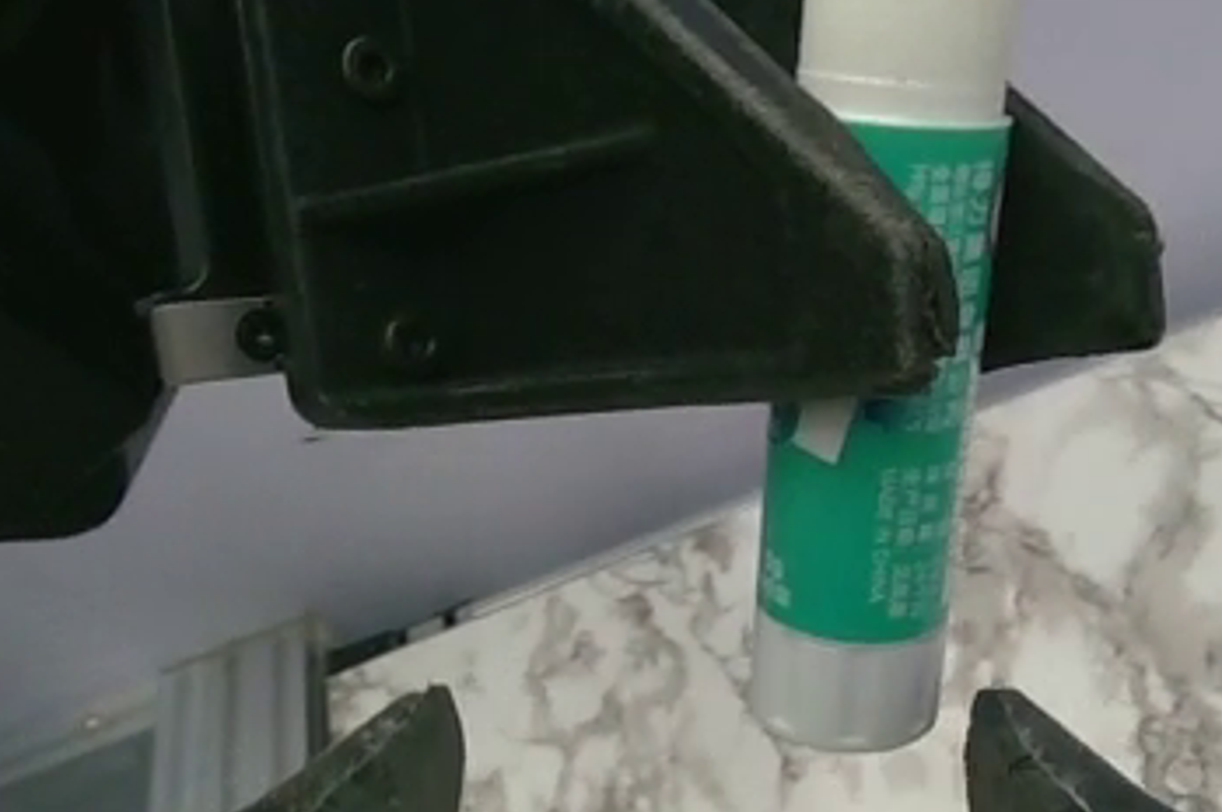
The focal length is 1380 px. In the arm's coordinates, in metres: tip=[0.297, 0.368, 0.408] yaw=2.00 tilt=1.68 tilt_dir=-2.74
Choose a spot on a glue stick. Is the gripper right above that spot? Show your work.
Glue stick: pixel (887, 446)
Going straight down, the gripper lands: below the picture
Gap right in the picture ≈ 0.026 m
Gap up in the picture ≈ -0.002 m
Picture right, in the arm's axes = (cos(yaw), sin(yaw)) = (cos(2.00), sin(2.00)) = (-0.416, 0.909)
Picture up, in the arm's axes = (-sin(yaw), cos(yaw)) = (-0.909, -0.416)
Move = gap right × picture right + gap up × picture up = 0.026 × (-0.416, 0.909) + (-0.002) × (-0.909, -0.416) = (-0.009, 0.024) m
Target = tip + move = (0.297, 0.368) + (-0.009, 0.024) = (0.288, 0.392) m
Distance to move = √((-0.009)² + 0.024²) = 0.026 m
Lined up (within 0.02 m)? 0.026 ≥ 0.02, so no
